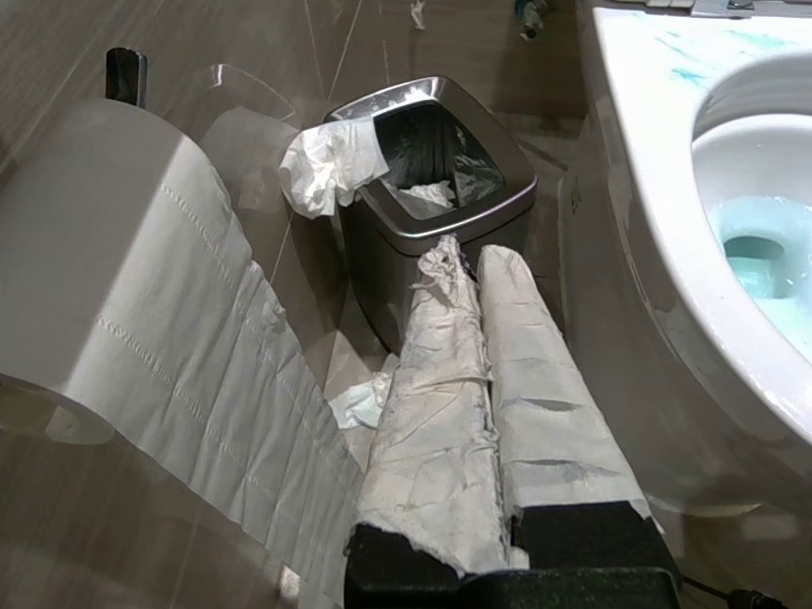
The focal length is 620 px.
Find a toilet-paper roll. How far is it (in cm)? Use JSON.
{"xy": [102, 304], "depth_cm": 18.6}
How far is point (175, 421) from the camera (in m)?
0.227
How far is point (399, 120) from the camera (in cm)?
70.7
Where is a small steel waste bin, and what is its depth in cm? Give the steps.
Position in the image: (458, 161)
Edge pixels: (345, 246), (498, 123)
Apparent size = √((498 - 345)² + (246 - 123)²) = 196 px
Actual size ≈ 21.5 cm
Depth = focal length · actual size / apparent size = 620 · 21.5 / 196 = 68.0 cm
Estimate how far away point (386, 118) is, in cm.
69.4
